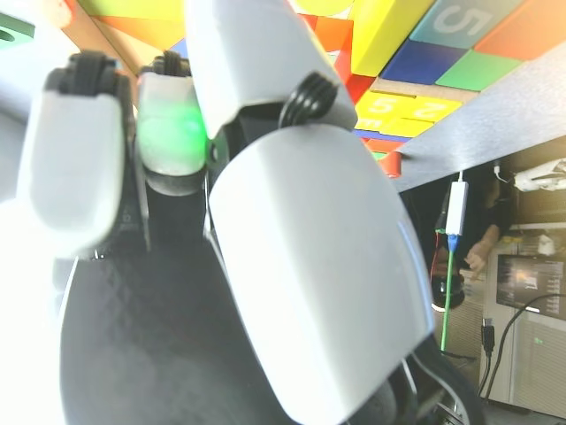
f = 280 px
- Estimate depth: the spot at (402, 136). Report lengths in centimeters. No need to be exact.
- Roughly 22 centimeters
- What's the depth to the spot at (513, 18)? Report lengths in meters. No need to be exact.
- Roughly 0.09 meters
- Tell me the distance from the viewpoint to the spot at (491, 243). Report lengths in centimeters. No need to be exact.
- Roughly 110 centimeters
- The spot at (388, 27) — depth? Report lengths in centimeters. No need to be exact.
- Roughly 11 centimeters
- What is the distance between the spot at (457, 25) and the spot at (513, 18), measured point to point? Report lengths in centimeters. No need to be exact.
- Roughly 2 centimeters
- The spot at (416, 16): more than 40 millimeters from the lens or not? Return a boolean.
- True
